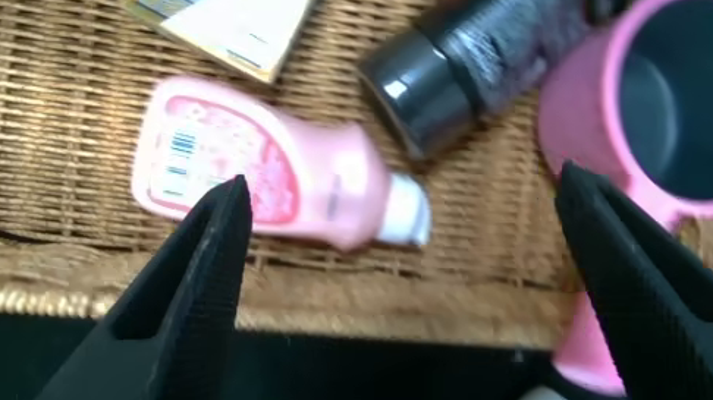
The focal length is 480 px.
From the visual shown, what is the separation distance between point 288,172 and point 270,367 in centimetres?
9.7

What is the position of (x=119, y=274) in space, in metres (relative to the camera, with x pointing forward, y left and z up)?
(0.177, 0.088, -0.028)

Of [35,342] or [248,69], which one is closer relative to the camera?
[248,69]

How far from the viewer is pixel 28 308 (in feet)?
0.462

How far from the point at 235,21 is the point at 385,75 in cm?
5.9

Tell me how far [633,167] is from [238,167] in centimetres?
14.5

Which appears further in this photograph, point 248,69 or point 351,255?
point 351,255

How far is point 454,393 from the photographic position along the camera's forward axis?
0.766 ft

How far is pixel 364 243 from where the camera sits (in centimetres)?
20.0

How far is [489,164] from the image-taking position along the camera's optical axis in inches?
8.52

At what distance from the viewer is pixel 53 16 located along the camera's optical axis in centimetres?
18.4

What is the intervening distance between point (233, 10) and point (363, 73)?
2.06 inches

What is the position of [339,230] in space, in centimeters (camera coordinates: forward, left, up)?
(19.0, 0.7, -1.2)

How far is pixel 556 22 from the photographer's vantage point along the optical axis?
176mm

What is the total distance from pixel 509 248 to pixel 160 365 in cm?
18.2

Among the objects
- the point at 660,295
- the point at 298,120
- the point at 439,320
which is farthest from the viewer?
the point at 298,120

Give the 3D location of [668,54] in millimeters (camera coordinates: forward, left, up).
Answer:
(211, -142, 66)

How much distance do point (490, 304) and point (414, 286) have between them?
0.108 feet

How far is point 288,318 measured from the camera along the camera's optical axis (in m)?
0.155

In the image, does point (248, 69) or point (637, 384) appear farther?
point (248, 69)

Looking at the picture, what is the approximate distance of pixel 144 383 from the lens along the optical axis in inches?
2.59

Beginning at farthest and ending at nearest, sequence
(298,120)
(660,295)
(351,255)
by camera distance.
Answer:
(351,255), (298,120), (660,295)

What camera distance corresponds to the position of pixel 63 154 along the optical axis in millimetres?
189
